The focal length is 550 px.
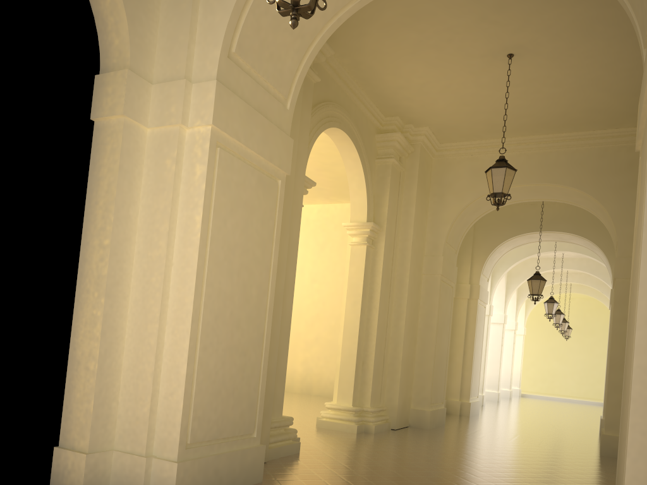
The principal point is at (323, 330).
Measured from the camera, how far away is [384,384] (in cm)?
1204

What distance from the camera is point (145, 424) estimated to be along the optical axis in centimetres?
517

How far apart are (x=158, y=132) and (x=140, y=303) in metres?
1.67

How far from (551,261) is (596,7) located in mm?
18096

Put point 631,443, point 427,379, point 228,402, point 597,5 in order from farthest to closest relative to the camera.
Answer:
point 427,379
point 597,5
point 228,402
point 631,443

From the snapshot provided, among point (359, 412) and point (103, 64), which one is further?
point (359, 412)

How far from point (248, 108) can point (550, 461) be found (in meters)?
7.70

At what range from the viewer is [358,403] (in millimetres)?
11556

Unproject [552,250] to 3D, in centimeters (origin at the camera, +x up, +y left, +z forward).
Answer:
(304, -865, 2090)

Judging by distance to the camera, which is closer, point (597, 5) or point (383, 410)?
point (597, 5)

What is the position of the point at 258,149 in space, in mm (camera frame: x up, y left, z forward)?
(1918, 687, 5867)

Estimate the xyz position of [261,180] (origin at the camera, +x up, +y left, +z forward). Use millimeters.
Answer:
(1638, 670, 6022)

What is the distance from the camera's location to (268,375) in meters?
7.33

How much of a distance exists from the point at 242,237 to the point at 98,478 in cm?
274

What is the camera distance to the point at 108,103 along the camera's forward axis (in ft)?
17.1

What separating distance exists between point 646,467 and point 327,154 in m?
12.5

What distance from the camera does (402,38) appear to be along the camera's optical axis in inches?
345

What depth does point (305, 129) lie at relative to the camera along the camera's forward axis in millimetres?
8305

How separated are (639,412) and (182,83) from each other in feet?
15.5

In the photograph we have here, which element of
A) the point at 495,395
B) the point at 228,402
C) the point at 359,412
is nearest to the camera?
the point at 228,402

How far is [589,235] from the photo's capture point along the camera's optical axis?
51.1 ft

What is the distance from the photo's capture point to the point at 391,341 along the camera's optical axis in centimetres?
1217

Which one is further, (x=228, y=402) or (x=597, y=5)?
(x=597, y=5)
